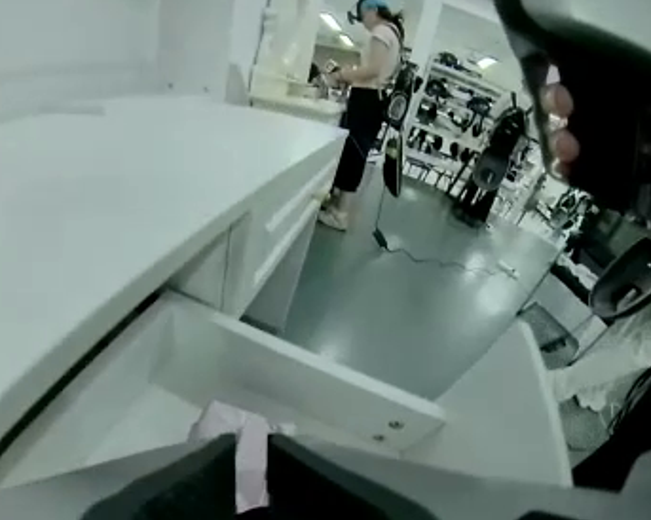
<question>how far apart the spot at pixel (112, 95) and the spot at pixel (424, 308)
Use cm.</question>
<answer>173.7 cm</answer>
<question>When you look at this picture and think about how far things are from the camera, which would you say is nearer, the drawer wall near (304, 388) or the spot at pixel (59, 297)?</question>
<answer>the spot at pixel (59, 297)</answer>
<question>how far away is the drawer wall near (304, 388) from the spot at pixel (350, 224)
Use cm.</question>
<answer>207.2 cm</answer>
